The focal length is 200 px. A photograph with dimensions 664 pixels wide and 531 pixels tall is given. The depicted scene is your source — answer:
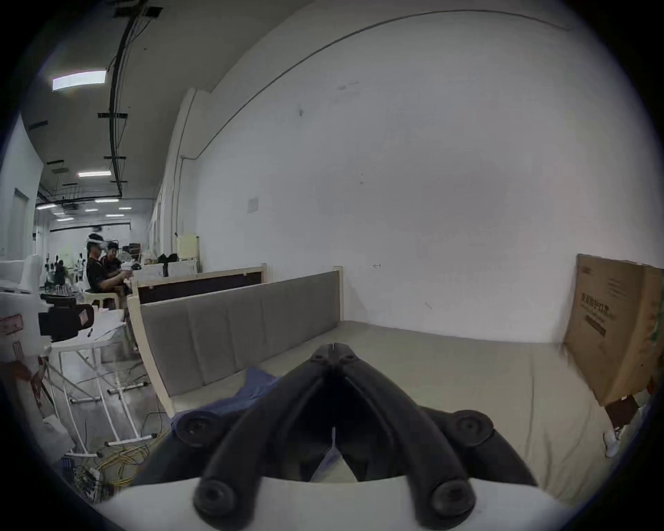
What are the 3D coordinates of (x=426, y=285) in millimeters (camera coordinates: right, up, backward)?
(545, -115, -1047)

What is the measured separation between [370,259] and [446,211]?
554 millimetres

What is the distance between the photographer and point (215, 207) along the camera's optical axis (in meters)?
2.674

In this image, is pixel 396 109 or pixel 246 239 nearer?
pixel 396 109

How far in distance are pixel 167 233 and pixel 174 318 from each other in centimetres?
417.3

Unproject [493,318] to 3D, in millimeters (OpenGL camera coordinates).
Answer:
(888, -292, -813)

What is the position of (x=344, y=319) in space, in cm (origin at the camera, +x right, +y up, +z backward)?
(9.6, -39.4, -139.4)

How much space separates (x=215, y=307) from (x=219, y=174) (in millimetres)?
2816

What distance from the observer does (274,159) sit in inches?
67.97

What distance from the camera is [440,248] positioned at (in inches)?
38.65

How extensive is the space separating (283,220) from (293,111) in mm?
1137

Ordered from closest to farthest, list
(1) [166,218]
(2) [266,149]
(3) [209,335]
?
(3) [209,335] → (2) [266,149] → (1) [166,218]

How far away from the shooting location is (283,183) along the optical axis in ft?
5.470

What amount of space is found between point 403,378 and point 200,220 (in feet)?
13.090

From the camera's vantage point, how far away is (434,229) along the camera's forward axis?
3.256ft

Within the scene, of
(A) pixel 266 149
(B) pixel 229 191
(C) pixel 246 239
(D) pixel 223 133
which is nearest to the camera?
(A) pixel 266 149

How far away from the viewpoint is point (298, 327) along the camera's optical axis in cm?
101.0

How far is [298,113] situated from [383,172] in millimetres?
1137

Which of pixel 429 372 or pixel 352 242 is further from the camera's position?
pixel 352 242

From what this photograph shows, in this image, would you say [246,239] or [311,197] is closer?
[311,197]

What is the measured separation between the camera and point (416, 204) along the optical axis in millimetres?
1037

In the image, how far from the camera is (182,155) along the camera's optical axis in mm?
3187

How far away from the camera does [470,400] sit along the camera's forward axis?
1.481ft
